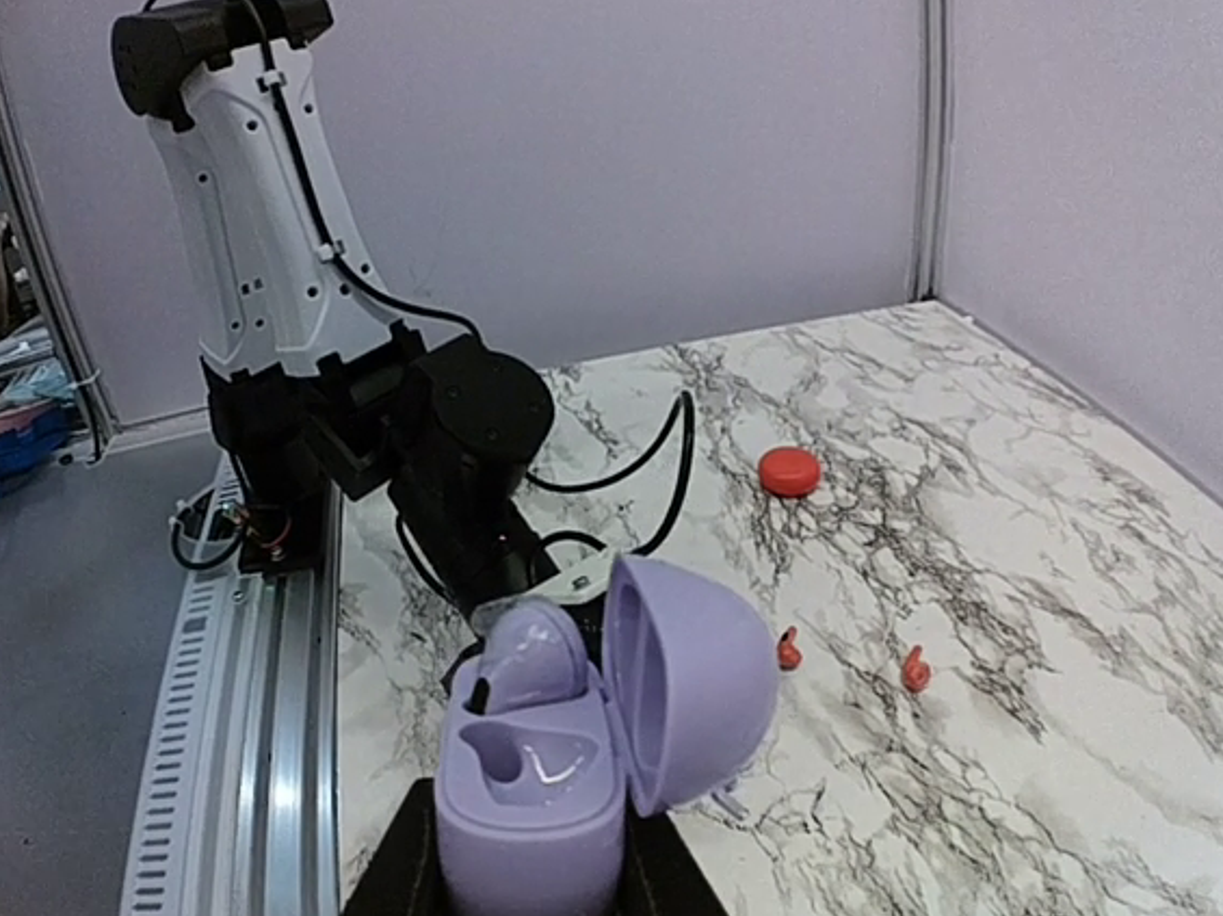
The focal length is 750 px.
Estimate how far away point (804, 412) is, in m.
0.637
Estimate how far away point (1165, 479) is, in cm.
47.4
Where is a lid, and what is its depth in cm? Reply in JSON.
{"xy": [695, 644], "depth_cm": 7.8}
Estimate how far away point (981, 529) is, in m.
0.475
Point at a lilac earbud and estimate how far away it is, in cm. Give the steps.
Position in the image: (535, 652)
Opposite edges: (480, 663), (584, 644)
Apparent size = sqrt((584 - 480)**2 + (663 - 644)**2) = 106 px
True size ~ 1.4 cm
Depth = focal length * true size / apparent size = 750 * 1.4 / 106 = 9.9 cm
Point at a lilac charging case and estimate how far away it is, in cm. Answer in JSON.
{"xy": [531, 784], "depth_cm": 7.6}
